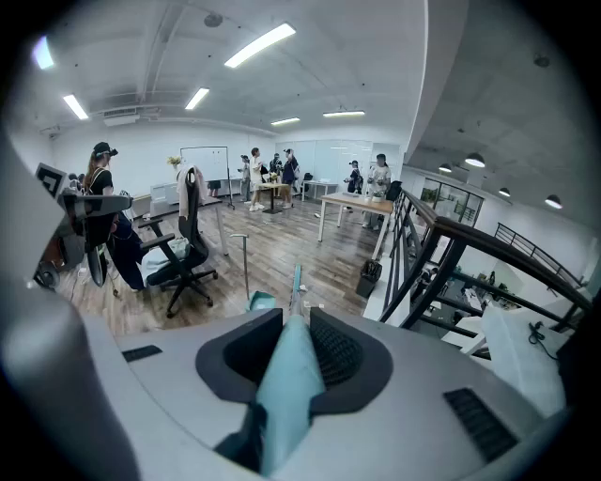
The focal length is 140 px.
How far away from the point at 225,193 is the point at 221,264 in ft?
14.169

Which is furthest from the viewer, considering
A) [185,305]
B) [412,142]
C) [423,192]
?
[423,192]

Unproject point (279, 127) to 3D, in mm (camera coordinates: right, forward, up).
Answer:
(-908, 5524, 5135)

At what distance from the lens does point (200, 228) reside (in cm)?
255.9

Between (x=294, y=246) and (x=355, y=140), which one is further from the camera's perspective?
(x=355, y=140)

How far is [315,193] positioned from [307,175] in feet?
2.706

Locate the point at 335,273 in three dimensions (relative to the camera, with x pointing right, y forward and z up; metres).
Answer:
(0.439, 1.646, -0.423)

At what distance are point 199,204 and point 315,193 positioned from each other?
16.043 ft

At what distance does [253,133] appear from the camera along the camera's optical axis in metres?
5.125

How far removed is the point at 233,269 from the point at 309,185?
498.1 cm

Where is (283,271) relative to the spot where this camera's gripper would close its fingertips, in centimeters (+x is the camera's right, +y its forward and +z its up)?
(-18.2, 154.1, -33.0)

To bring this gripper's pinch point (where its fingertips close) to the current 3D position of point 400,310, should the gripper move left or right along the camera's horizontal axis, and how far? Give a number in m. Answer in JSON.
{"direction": "right", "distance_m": 0.933}

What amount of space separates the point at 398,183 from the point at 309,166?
3700 mm

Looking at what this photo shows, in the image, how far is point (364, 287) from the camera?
1.282 meters

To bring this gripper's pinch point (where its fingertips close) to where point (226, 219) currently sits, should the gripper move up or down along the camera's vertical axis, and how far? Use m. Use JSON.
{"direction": "up", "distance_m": 0.504}

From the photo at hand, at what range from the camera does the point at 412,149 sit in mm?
2826

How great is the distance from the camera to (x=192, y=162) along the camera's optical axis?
109.95 inches

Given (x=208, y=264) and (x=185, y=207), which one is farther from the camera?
(x=208, y=264)

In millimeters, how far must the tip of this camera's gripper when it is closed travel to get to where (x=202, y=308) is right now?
1421

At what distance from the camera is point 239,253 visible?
1907 mm

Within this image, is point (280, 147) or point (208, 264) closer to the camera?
point (208, 264)

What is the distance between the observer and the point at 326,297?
1.327m

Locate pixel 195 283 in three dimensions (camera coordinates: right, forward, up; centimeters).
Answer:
(-112.5, 130.9, -48.6)

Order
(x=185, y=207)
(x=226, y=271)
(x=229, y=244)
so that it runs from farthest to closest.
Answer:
1. (x=229, y=244)
2. (x=226, y=271)
3. (x=185, y=207)

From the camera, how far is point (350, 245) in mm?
2282

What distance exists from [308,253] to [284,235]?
0.675 meters

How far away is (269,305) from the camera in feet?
3.935
